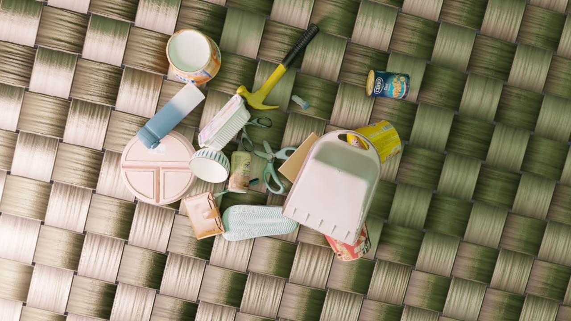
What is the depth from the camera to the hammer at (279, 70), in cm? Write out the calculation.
Edges: (240, 95), (318, 26)
Real size across the view ≈ 30.5 cm
Apparent size = √((318 - 240)² + (95 - 26)²) = 104 px
Focal length ≈ 410 px
Distance = focal length × real size / apparent size = 410 × 30.5 / 104 = 120.2 cm
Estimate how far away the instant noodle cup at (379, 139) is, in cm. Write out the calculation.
Edges: (354, 146), (391, 124)
Real size across the view ≈ 12.4 cm
Apparent size = √((391 - 354)² + (146 - 124)²) = 43 px
Distance = focal length × real size / apparent size = 410 × 12.4 / 43 = 118.2 cm
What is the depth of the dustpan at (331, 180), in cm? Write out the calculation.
Edges: (356, 131), (317, 231)
Real size across the view ≈ 29.3 cm
Apparent size = √((356 - 317)² + (231 - 131)²) = 107 px
Distance = focal length × real size / apparent size = 410 × 29.3 / 107 = 112.3 cm
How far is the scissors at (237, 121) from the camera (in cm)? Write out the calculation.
Edges: (245, 101), (205, 144)
Real size across the view ≈ 17.5 cm
Apparent size = √((245 - 205)² + (144 - 101)²) = 59 px
Distance = focal length × real size / apparent size = 410 × 17.5 / 59 = 121.6 cm
